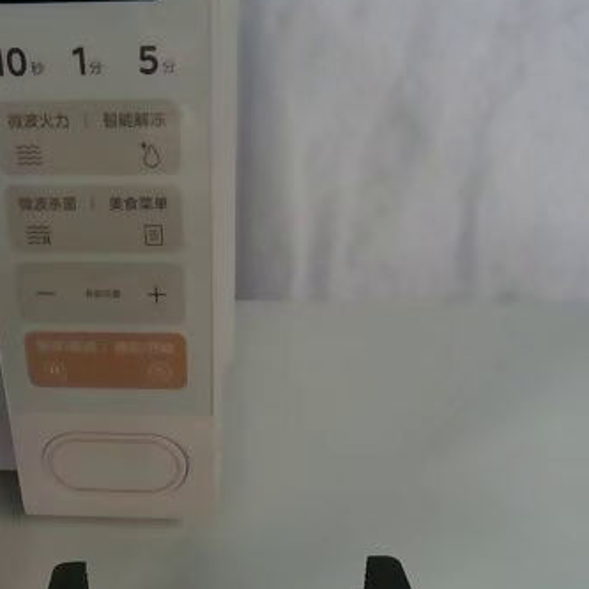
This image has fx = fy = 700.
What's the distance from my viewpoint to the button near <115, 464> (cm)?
27.4 cm
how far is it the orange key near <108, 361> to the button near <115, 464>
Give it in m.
0.046 m
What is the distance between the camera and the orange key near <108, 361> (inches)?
10.0 in
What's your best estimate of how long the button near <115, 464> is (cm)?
5.7 cm
